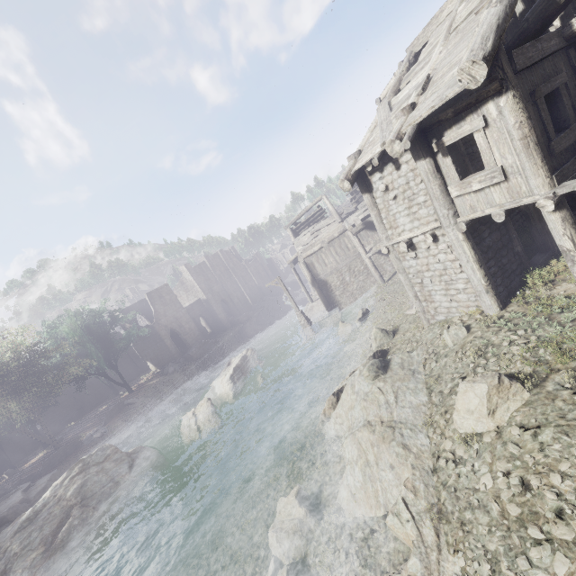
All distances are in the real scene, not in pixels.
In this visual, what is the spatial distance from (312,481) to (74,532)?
11.7 m

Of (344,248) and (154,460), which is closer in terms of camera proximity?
(154,460)

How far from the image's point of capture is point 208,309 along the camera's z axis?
1895 inches

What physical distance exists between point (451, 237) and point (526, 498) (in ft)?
20.6

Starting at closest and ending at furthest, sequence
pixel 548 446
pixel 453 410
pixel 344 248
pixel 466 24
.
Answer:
pixel 548 446 → pixel 453 410 → pixel 466 24 → pixel 344 248

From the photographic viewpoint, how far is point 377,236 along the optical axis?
957 inches

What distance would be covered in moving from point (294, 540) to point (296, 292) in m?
47.8

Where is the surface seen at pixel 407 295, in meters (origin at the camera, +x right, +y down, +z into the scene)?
(6.86, 0.44, 16.58)

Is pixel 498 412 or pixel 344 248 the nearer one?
pixel 498 412

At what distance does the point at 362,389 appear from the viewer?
9922mm

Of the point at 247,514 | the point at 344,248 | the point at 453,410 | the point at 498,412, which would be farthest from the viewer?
the point at 344,248

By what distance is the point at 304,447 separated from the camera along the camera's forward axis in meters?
10.8

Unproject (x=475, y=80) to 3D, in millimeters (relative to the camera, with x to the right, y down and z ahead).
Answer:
(3731, -4125, 5727)

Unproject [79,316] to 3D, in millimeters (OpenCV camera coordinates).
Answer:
(-24733, 3365, 34188)

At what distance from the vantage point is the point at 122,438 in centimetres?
2483

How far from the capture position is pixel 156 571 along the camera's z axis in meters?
10.1

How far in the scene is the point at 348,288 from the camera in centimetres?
2581

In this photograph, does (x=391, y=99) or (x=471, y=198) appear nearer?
(x=471, y=198)

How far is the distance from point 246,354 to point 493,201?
2262cm

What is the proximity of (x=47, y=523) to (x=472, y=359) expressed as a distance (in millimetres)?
18572

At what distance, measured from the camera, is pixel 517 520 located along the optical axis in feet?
13.5

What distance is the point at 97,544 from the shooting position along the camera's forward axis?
12.7m

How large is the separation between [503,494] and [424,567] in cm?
177
